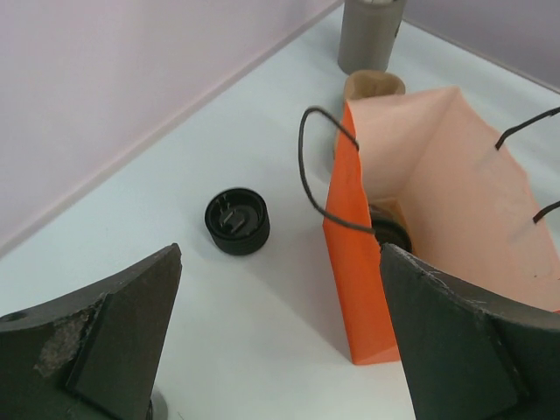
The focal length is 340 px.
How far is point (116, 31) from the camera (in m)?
0.50
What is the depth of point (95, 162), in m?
0.60
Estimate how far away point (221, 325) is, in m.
0.48
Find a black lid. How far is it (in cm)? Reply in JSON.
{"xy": [236, 216], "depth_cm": 51.0}
